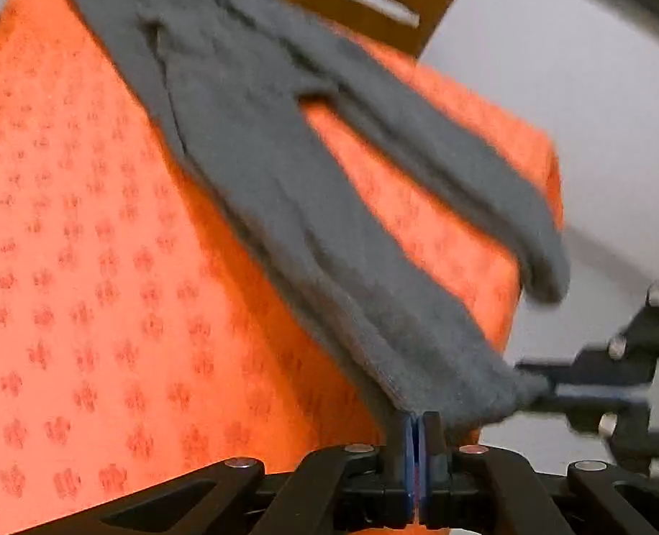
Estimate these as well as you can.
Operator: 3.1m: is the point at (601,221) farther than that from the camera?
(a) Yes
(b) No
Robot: b
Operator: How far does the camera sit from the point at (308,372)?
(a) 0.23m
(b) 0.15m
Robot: a
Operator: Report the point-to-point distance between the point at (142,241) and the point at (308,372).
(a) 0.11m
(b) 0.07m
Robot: a
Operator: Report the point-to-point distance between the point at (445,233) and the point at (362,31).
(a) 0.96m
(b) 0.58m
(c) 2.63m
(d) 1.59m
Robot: a
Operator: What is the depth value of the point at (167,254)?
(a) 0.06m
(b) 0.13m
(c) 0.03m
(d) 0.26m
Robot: d
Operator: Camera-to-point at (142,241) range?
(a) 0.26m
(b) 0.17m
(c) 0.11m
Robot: a
